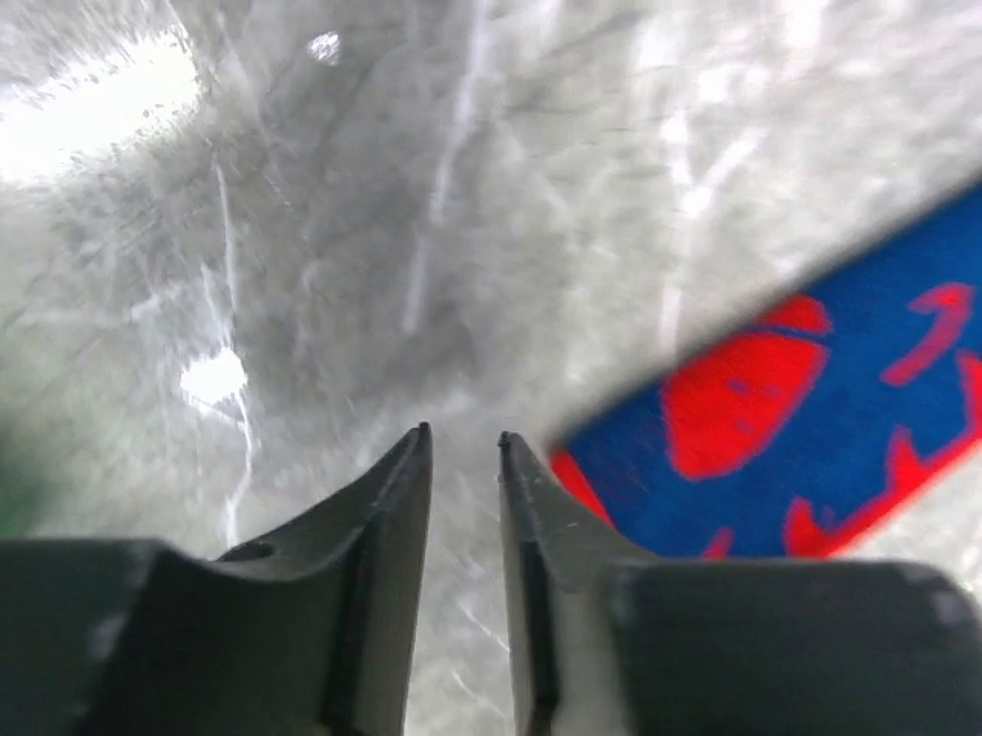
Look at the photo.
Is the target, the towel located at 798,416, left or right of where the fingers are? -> right
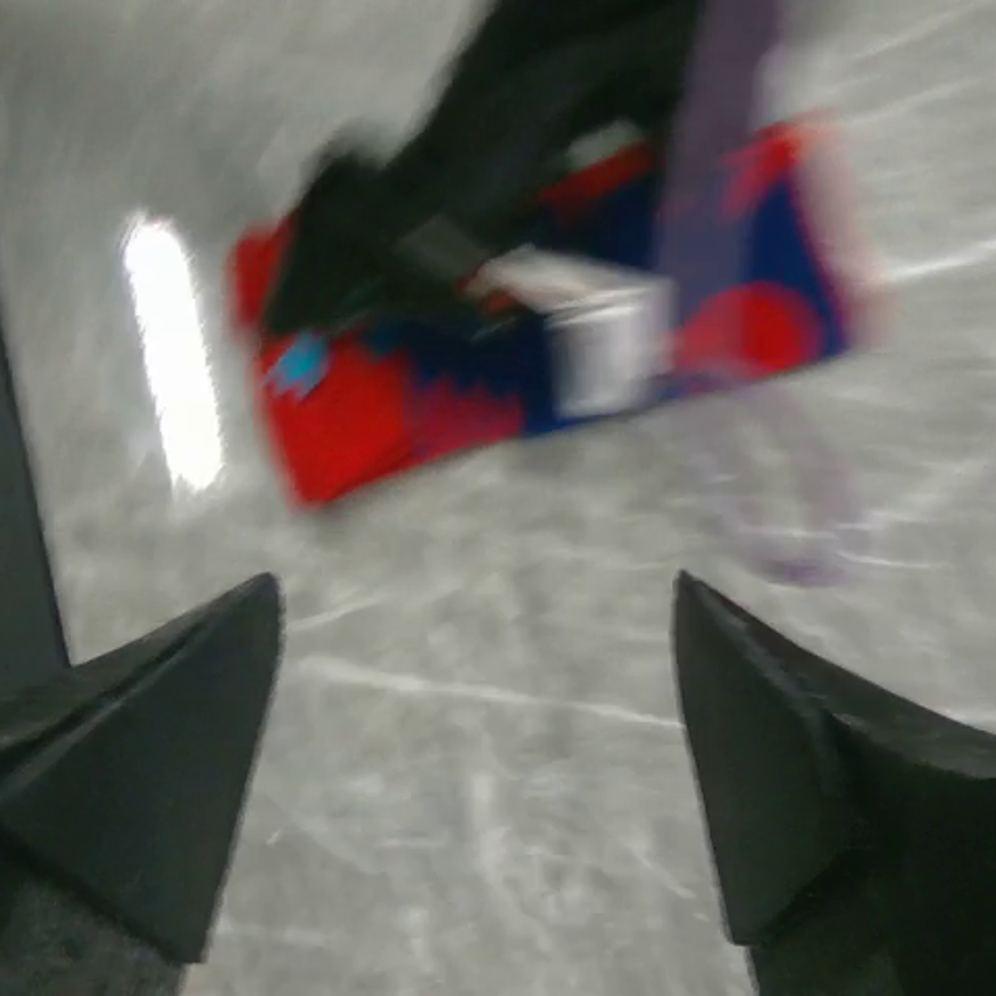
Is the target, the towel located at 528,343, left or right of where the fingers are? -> right
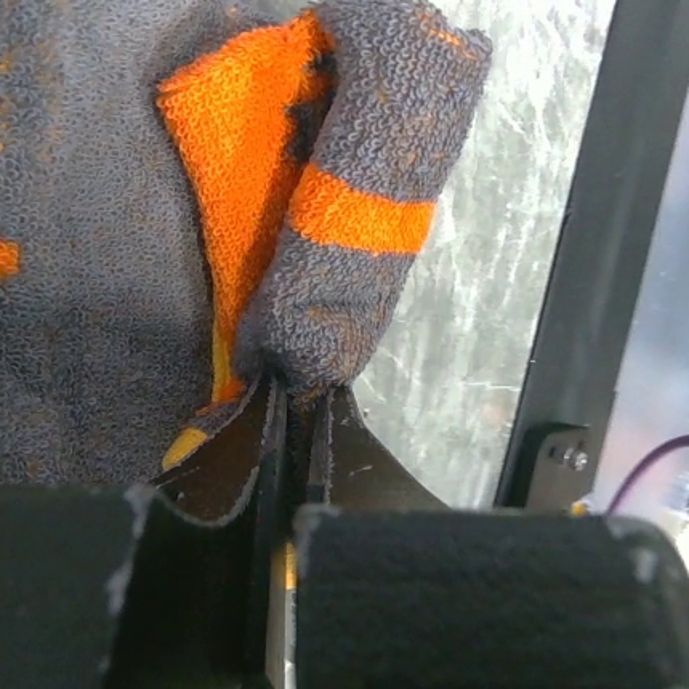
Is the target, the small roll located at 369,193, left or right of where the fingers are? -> right
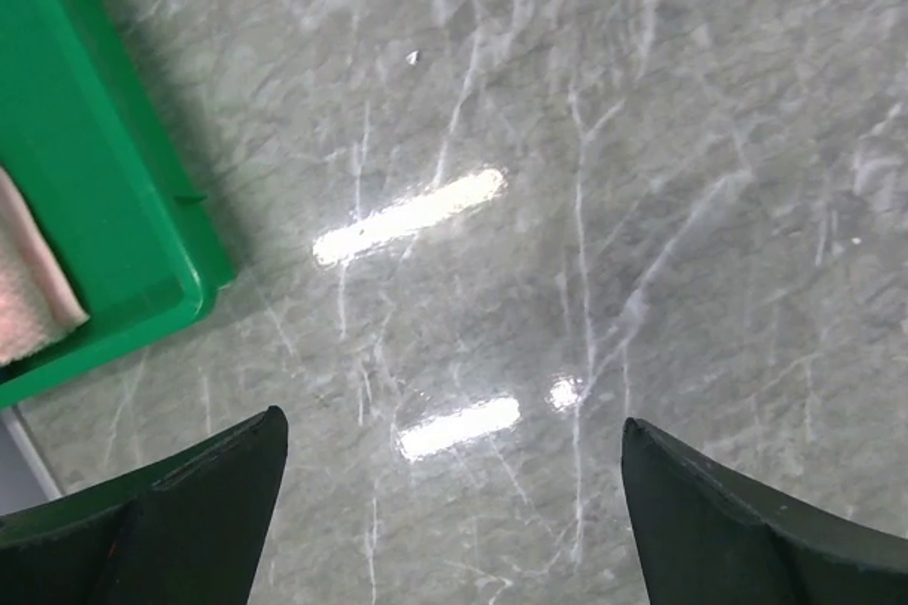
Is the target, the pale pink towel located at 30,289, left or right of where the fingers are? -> left
